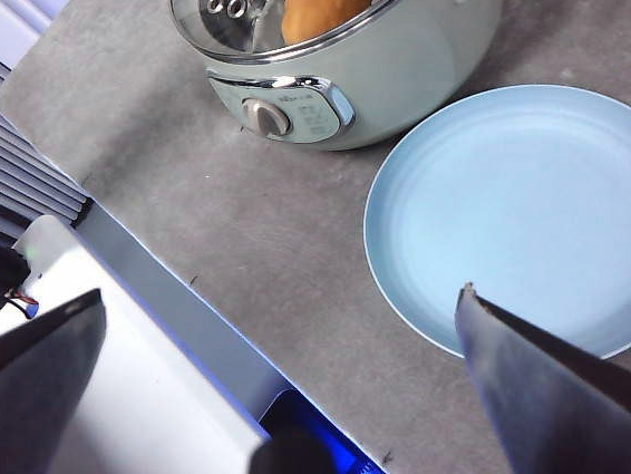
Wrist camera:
Going 0.4 m along the direction the fingers point: short of the light blue plate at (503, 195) still? (Y/N) N
Is the light blue plate located at the right of the gripper, in this picture? (Y/N) Y
